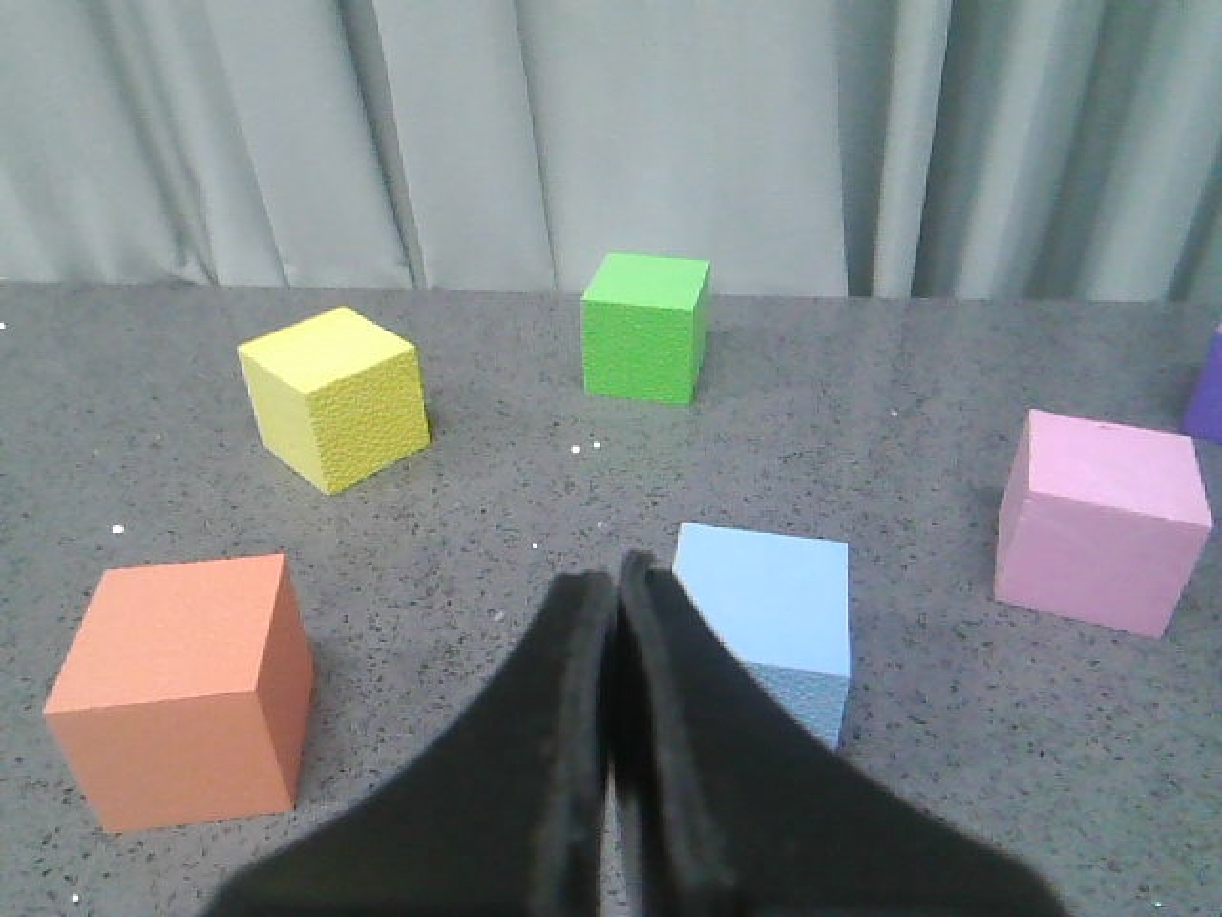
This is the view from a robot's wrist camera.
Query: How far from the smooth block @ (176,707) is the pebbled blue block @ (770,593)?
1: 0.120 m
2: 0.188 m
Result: 2: 0.188 m
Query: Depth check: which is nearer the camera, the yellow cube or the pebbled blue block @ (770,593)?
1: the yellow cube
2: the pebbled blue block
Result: 2: the pebbled blue block
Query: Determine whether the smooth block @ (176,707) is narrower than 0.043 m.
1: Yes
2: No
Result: 2: No
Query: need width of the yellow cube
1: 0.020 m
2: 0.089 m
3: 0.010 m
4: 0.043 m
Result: 2: 0.089 m
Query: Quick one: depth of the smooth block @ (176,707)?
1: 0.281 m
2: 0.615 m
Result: 1: 0.281 m
